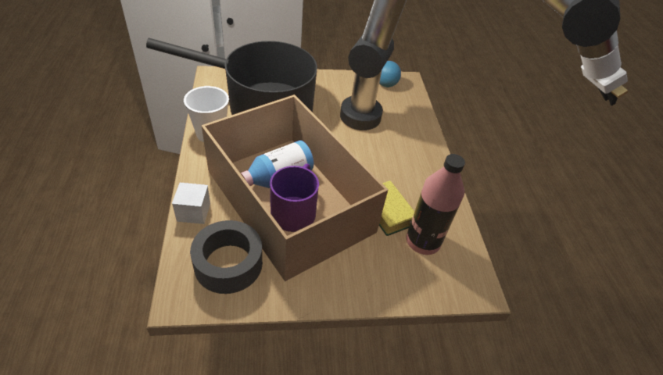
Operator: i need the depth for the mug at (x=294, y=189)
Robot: Roughly 88.0 centimeters
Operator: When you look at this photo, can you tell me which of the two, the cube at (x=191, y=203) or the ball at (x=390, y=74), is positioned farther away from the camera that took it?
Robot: The ball
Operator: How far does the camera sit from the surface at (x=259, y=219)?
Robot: Roughly 76.2 centimeters
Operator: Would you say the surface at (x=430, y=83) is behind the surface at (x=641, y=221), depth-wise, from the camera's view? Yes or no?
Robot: Yes
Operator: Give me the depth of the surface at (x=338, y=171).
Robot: Roughly 89.0 centimeters
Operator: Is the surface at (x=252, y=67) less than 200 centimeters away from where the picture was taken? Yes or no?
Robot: Yes
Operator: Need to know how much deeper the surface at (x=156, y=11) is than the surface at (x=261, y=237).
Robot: Roughly 87.8 centimeters
